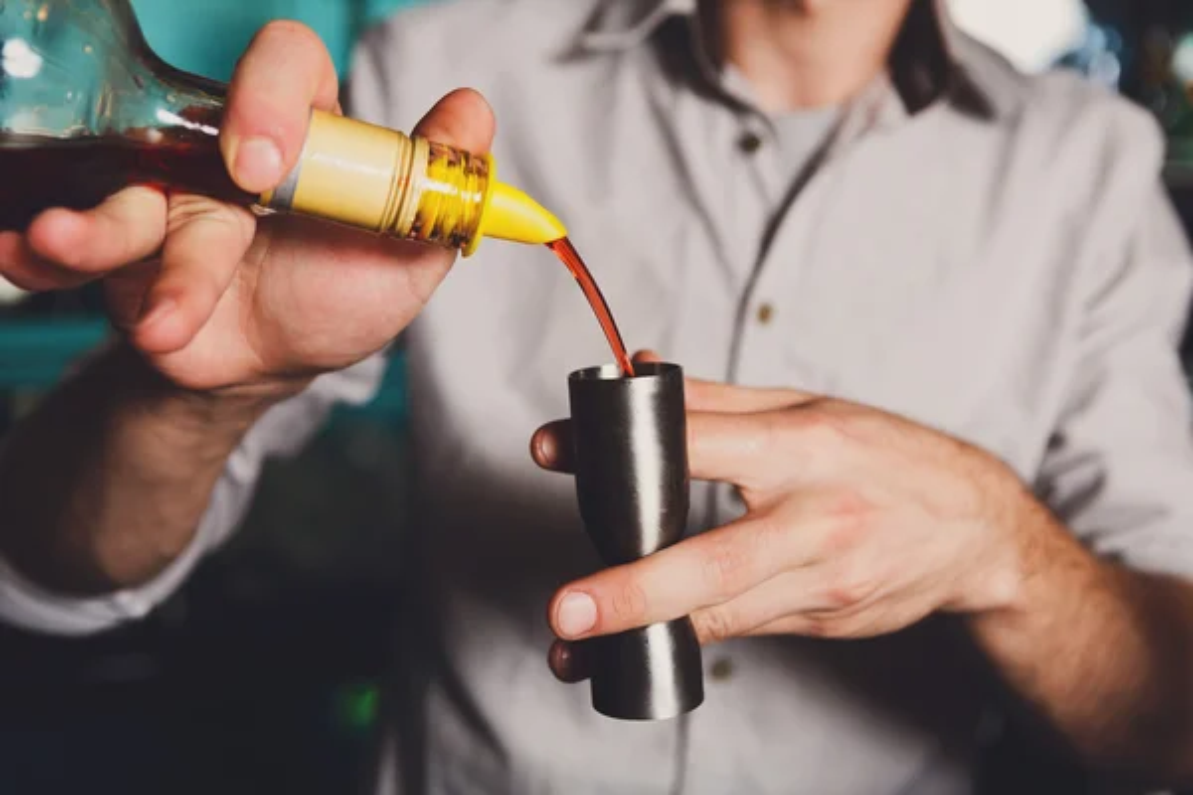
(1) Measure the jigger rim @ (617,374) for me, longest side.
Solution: Around 4.0 cm.
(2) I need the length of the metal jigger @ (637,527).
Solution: Around 11.6 cm.
